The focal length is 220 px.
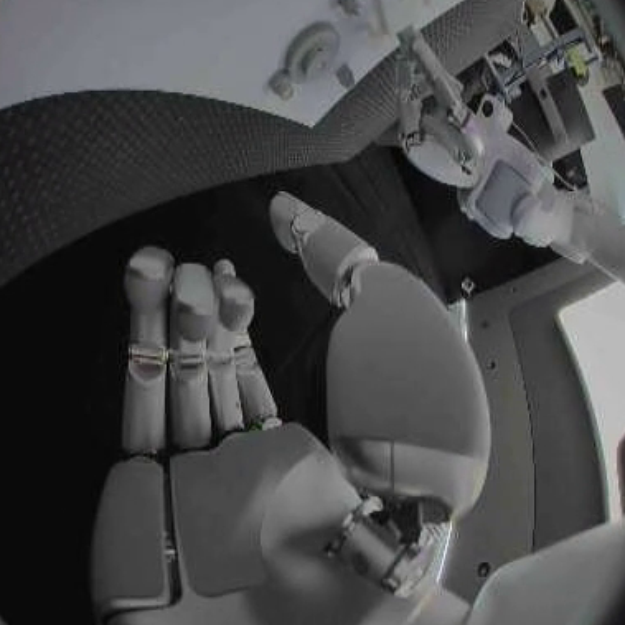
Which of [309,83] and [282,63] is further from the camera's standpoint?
[309,83]

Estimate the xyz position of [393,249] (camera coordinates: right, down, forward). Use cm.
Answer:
(71.2, -42.8, 184.9)

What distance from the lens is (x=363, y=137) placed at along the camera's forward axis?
1.861ft

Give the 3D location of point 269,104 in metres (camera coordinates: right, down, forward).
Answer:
(-0.043, -0.190, 0.205)

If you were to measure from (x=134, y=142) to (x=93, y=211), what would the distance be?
0.250ft

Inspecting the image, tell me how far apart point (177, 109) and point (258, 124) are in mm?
122

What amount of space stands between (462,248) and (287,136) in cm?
274.1

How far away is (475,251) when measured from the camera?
2219mm

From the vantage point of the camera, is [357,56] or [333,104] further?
[333,104]

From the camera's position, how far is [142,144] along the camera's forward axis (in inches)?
5.11

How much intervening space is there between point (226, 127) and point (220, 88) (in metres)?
0.060

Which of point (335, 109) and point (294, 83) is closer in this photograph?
point (294, 83)

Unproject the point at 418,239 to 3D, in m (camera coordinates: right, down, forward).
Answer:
(1.191, -0.628, 2.292)

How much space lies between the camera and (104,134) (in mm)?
91

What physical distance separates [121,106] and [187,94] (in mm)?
55

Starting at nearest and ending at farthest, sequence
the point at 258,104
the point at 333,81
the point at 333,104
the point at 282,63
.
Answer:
the point at 282,63 < the point at 258,104 < the point at 333,81 < the point at 333,104

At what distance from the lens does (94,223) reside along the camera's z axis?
0.148 m

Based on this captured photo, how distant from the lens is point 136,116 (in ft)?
0.339

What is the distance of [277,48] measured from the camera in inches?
5.39

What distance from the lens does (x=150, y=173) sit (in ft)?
0.551

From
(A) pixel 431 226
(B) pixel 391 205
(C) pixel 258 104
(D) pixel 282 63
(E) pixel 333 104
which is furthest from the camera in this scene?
(A) pixel 431 226

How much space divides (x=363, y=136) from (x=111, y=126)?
0.627 metres

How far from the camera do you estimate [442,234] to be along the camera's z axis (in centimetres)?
238.7
